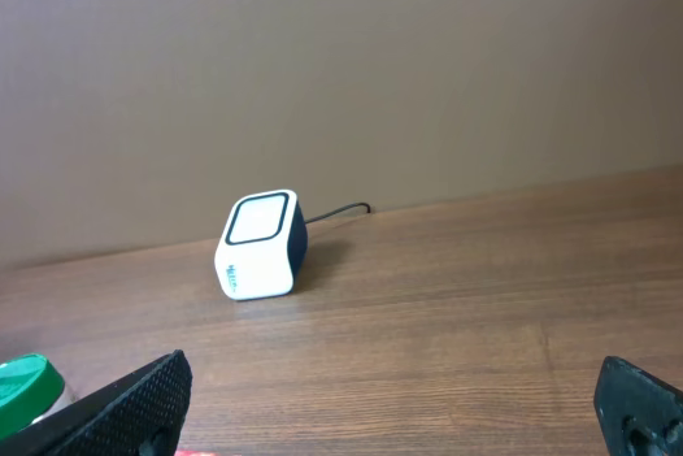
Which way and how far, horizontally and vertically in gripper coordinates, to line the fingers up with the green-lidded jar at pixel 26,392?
Left by 25.4 cm, down by 15.7 cm.

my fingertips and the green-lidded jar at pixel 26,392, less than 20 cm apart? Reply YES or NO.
NO.

